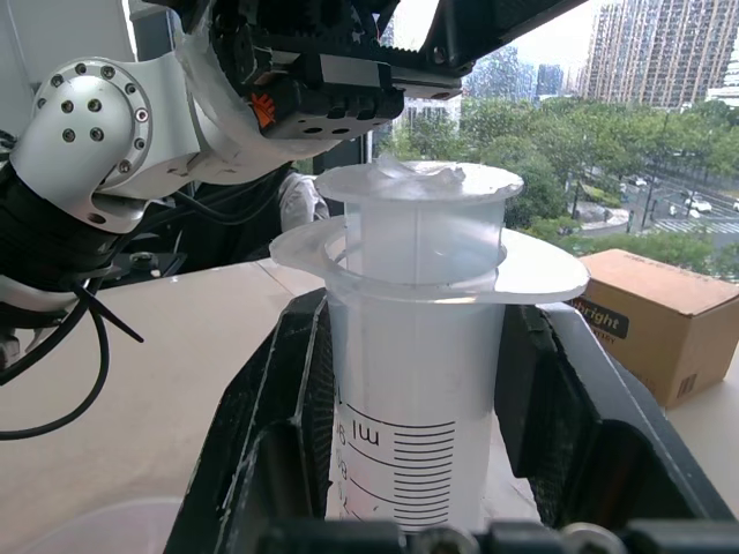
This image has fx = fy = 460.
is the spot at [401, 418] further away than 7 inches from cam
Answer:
No.
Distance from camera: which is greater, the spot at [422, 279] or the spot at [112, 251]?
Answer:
spot at [112, 251]
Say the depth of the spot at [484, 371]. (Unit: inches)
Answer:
3.2
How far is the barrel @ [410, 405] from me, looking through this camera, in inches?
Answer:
3.1
